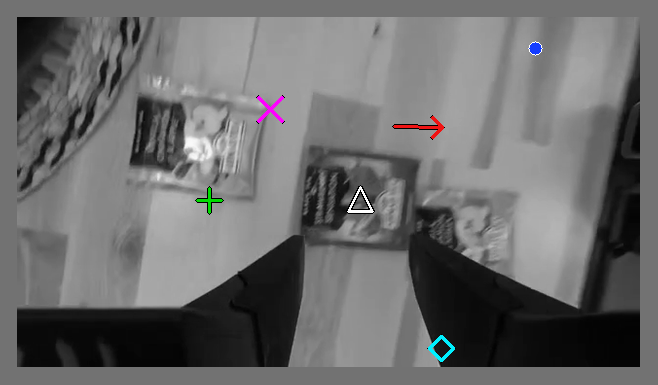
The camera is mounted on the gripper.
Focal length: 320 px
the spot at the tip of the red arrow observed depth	217 mm
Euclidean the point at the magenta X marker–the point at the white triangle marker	81 mm
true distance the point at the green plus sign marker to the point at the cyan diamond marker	161 mm
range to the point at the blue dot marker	222 mm
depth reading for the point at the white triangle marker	209 mm
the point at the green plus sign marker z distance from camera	198 mm
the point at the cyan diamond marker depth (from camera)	82 mm
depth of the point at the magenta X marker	200 mm
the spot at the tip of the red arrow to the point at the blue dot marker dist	90 mm
